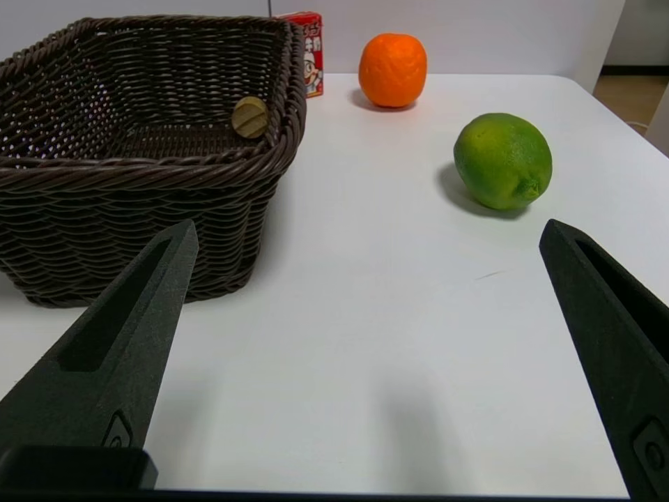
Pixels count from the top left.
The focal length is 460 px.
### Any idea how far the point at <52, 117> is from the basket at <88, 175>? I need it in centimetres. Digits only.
19.5

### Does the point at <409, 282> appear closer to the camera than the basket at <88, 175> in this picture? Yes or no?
no

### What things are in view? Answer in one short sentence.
A dark brown wicker basket with a small round brownish-gold object in it, a small red box, an orange fruit and a green fruit are on a white table, with two black gripper fingers in front.

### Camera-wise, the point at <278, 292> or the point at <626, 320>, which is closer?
point at <626, 320>

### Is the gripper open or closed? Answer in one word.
Open

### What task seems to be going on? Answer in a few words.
Possibly putting fruit in a basket.

